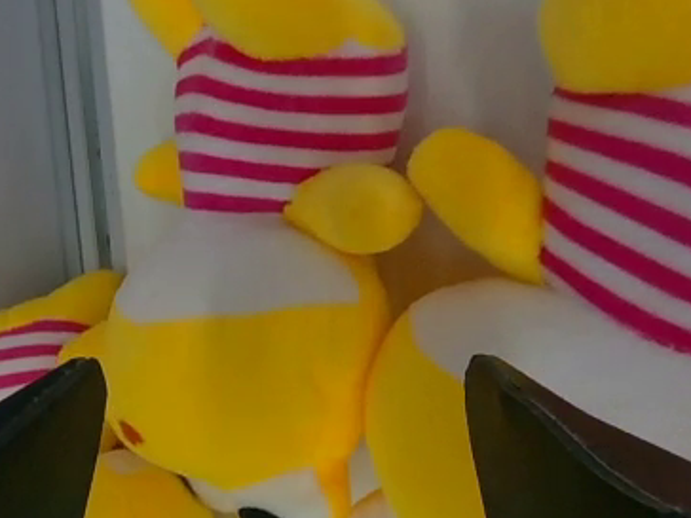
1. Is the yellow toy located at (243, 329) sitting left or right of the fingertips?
Left.
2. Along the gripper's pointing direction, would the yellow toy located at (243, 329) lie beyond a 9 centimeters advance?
No.
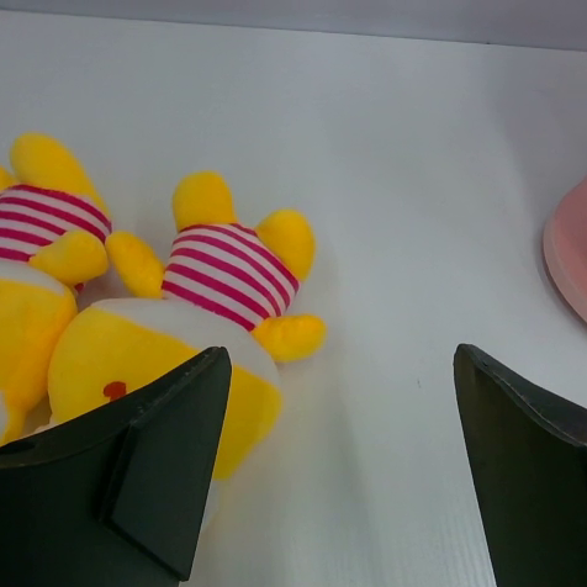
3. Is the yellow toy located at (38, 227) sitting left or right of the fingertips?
Left.
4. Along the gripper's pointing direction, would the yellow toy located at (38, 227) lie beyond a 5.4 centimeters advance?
Yes.
